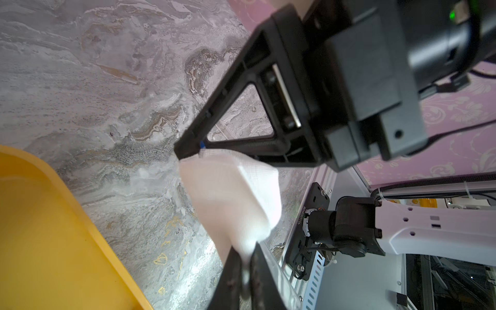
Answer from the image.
Before grasping the yellow tray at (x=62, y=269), should you move the gripper right? Yes or no?
No
how much further does the gripper need to advance to be level with the yellow tray
[centimeters]
4.5 cm
